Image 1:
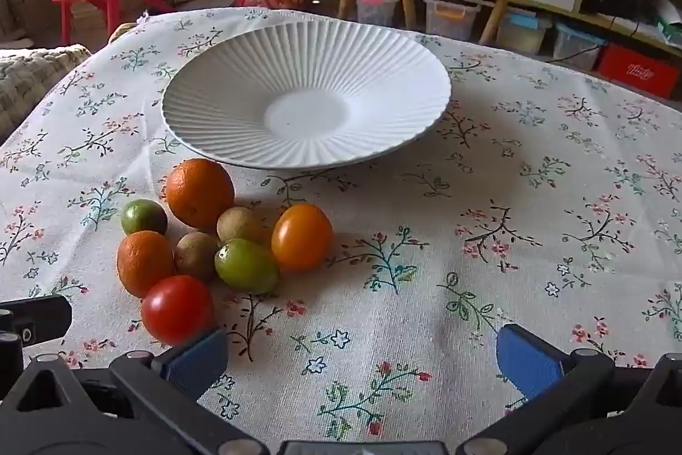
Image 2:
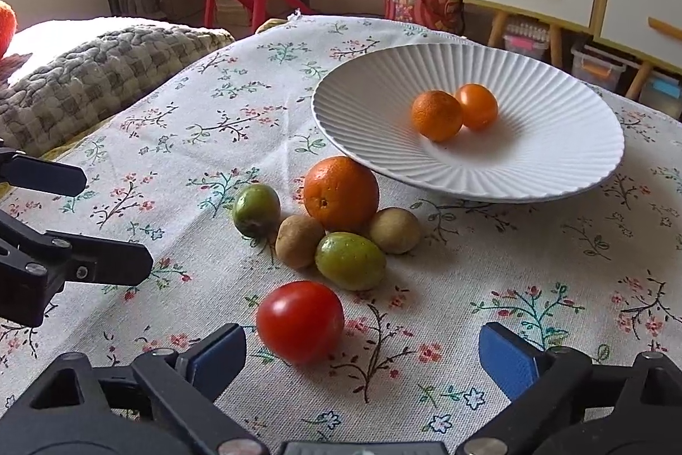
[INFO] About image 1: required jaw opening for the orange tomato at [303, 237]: 3.6 centimeters
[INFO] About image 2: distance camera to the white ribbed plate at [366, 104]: 28.7 centimeters
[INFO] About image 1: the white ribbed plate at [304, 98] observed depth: 32.4 centimeters
